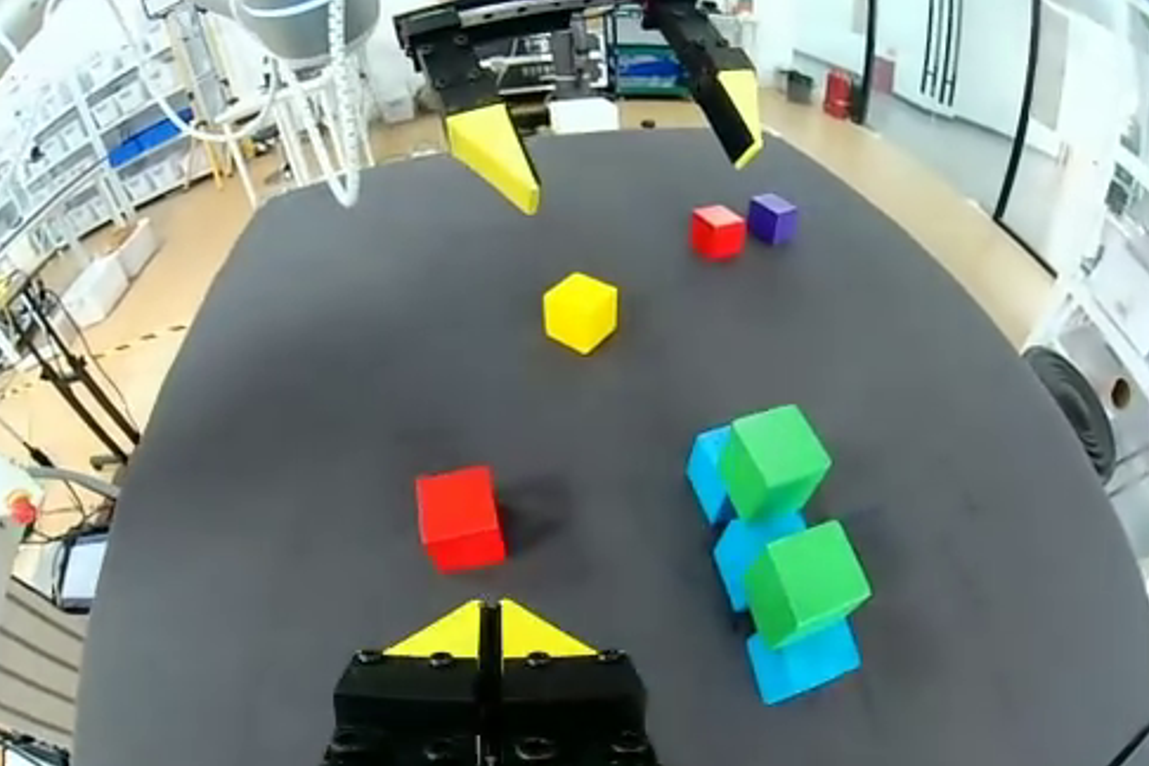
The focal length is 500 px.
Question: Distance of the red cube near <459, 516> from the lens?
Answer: It's about 19.0 cm away.

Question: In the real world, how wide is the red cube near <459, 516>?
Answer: That'd be about 3.0 cm.

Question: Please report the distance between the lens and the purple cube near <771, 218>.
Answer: 32.8 cm from the camera.

